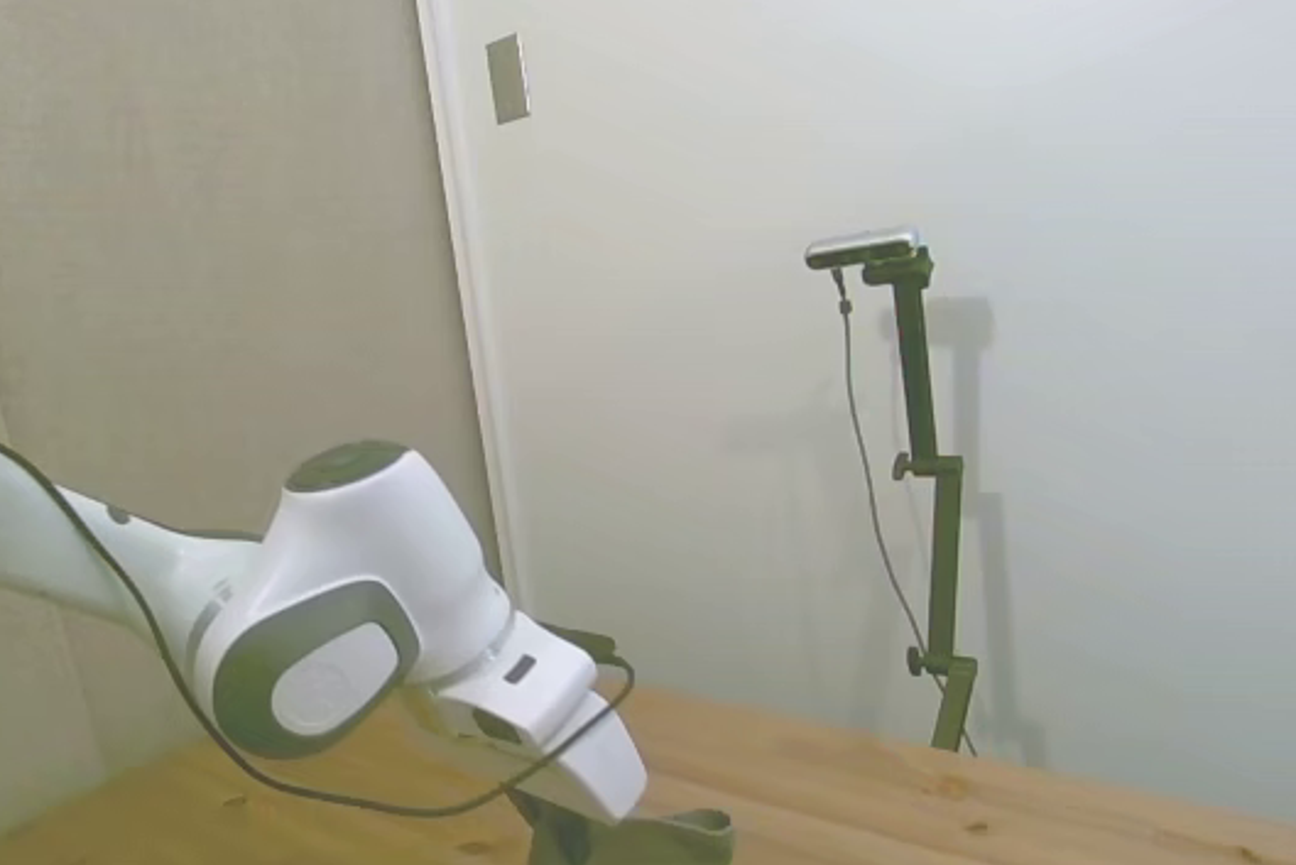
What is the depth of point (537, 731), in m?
0.538
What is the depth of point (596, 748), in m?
0.558
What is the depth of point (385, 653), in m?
0.508
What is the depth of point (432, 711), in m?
0.576
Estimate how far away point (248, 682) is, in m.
0.476
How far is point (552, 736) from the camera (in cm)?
54.8
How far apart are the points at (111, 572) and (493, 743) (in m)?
0.251
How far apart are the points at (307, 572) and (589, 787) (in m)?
0.205
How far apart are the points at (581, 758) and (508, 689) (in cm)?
5.8
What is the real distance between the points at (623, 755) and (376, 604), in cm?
18.0
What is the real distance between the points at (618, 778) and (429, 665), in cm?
13.1
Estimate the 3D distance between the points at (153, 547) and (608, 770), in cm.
29.5
